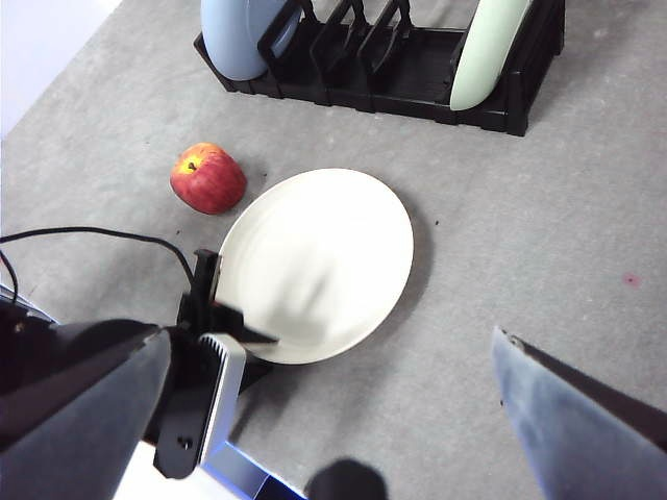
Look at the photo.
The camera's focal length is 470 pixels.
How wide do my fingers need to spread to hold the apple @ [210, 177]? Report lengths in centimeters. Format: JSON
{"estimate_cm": 7.7}
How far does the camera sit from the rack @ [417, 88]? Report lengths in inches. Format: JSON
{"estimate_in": 20.0}
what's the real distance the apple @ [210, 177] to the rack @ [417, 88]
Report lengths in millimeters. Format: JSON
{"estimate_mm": 241}
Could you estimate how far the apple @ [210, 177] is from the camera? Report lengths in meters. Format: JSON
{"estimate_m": 0.488}
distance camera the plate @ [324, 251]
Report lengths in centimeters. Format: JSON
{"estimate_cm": 46.2}
